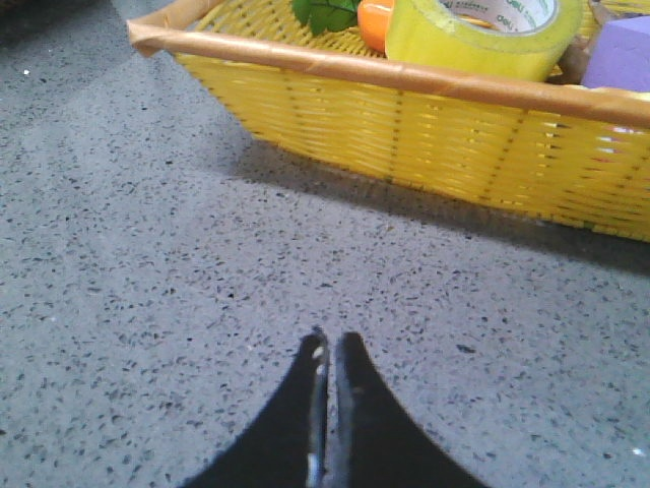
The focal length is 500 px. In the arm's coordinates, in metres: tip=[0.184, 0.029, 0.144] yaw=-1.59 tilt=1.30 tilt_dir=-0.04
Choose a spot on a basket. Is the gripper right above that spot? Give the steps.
Basket: pixel (406, 122)
Where the gripper would land: (322, 452)
Offset right in the picture ≈ 0.031 m
Offset up in the picture ≈ 0.108 m
Picture right, in the arm's axes = (cos(yaw), sin(yaw)) = (cos(-1.59), sin(-1.59)) = (-0.019, -1.000)
Picture up, in the arm's axes = (-sin(yaw), cos(yaw)) = (1.000, -0.019)
Move = offset right * picture right + offset up * picture up = 0.031 * (-0.019, -1.000) + 0.108 * (1.000, -0.019) = (0.107, -0.033) m
Goal = tip + move = (0.184, 0.029) + (0.107, -0.033) = (0.291, -0.004) m
Distance to move = sqrt(0.107^2 + (-0.033)^2) = 0.112 m
Lined up (within 0.02 m)? 0.112 >= 0.02, so no
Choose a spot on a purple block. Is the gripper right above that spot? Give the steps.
Purple block: pixel (620, 56)
Where the gripper would land: (322, 452)
Offset right in the picture ≈ 0.169 m
Offset up in the picture ≈ 0.212 m
Picture right, in the arm's axes = (cos(yaw), sin(yaw)) = (cos(-1.59), sin(-1.59)) = (-0.019, -1.000)
Picture up, in the arm's axes = (-sin(yaw), cos(yaw)) = (1.000, -0.019)
Move = offset right * picture right + offset up * picture up = 0.169 * (-0.019, -1.000) + 0.212 * (1.000, -0.019) = (0.209, -0.173) m
Goal = tip + move = (0.184, 0.029) + (0.209, -0.173) = (0.393, -0.144) m
Distance to move = sqrt(0.209^2 + (-0.173)^2) = 0.271 m
Lined up (within 0.02 m)? 0.271 >= 0.02, so no
